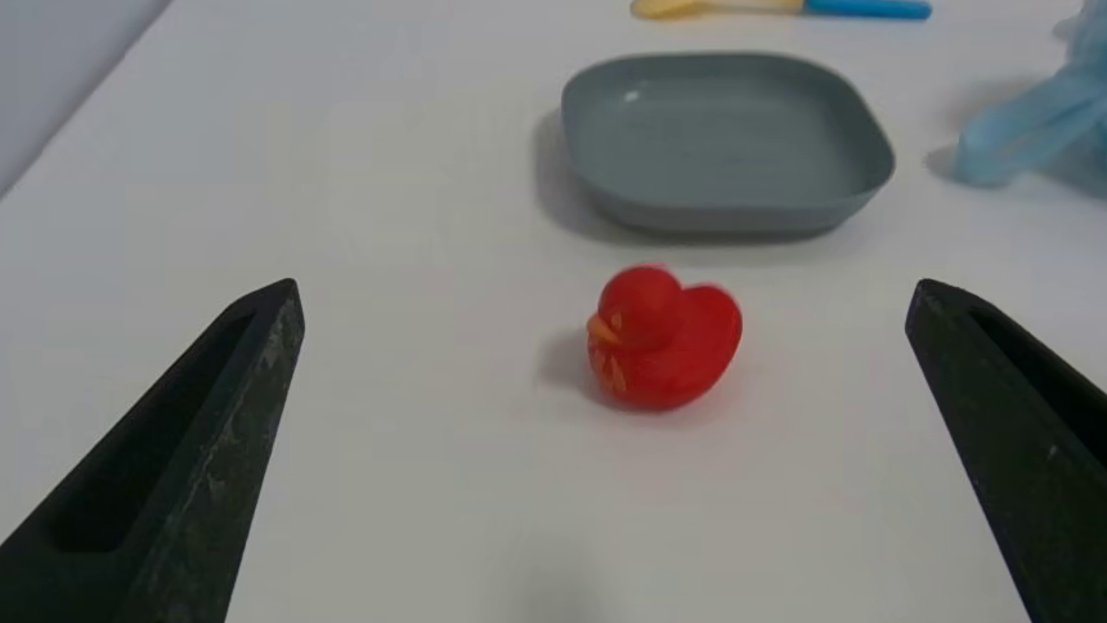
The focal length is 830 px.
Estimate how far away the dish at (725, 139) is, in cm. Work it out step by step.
True size ≈ 13.8 cm
Edges: (563, 144), (890, 144)
Size in the image = 890 − 563 = 327 px
Distance = focal length × true size / size in the image = 830 × 13.8 / 327 = 35.0 cm
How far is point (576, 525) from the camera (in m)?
0.233
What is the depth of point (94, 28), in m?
0.458
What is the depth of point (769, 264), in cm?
31.8
